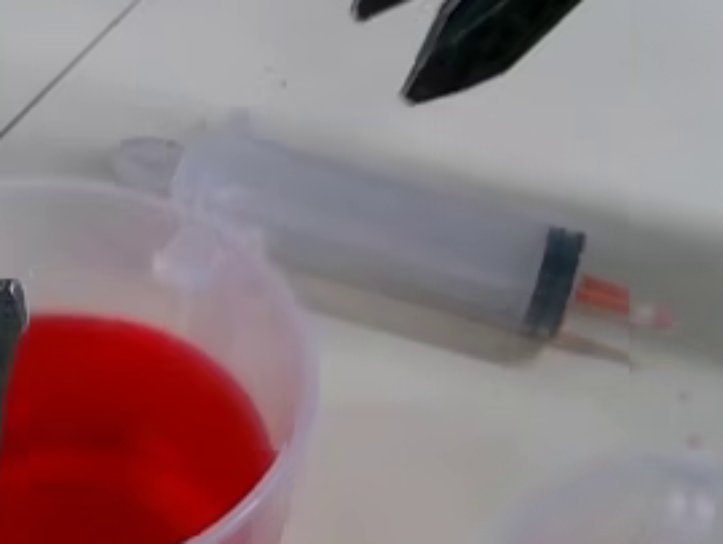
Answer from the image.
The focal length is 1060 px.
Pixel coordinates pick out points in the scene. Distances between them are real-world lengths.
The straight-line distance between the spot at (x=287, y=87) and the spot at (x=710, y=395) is 8.1 in.
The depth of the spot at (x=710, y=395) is 13.2 in.
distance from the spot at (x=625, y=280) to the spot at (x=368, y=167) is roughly 3.9 in
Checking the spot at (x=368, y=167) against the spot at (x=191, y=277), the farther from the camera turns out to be the spot at (x=368, y=167).
